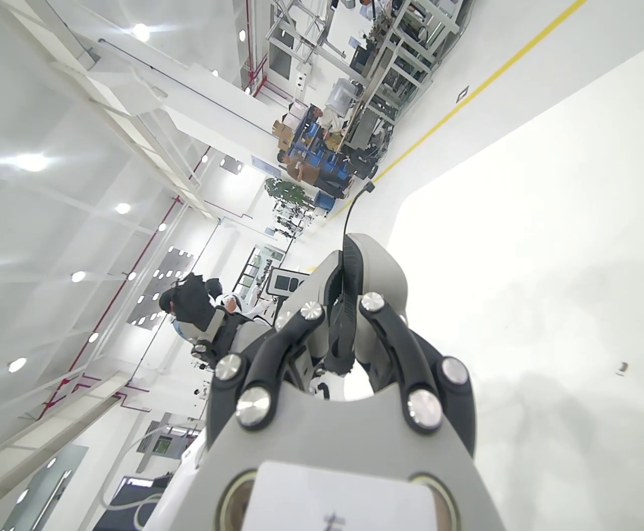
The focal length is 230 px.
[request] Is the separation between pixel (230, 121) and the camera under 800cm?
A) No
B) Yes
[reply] B
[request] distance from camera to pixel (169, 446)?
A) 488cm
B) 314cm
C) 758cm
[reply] A
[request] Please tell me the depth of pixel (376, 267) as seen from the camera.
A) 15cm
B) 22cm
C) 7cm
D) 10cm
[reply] D
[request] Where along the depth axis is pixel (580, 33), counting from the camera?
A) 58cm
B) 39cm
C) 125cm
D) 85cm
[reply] C
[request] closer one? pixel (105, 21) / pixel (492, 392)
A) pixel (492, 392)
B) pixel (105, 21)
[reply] A
